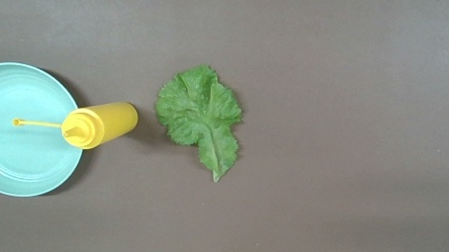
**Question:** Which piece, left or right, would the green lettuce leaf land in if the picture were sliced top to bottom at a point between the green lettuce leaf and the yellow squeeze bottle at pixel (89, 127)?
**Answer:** right

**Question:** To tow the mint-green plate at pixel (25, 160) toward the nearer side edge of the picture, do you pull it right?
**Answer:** no

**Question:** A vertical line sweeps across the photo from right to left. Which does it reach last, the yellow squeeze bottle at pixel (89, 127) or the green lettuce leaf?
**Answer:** the yellow squeeze bottle

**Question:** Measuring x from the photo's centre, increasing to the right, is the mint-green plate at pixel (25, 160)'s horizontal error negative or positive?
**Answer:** negative

